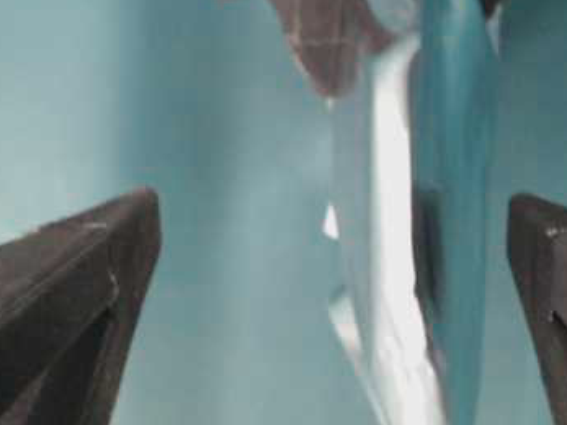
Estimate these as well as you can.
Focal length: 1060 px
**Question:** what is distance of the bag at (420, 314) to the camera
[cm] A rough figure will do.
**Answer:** 16 cm

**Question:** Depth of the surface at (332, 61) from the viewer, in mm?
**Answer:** 212 mm

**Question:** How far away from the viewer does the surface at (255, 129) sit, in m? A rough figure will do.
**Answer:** 0.30 m

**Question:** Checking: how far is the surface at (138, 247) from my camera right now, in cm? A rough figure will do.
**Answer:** 15 cm

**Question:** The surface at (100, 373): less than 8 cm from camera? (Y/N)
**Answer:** N

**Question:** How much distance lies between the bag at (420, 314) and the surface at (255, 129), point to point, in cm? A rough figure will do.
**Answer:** 15 cm

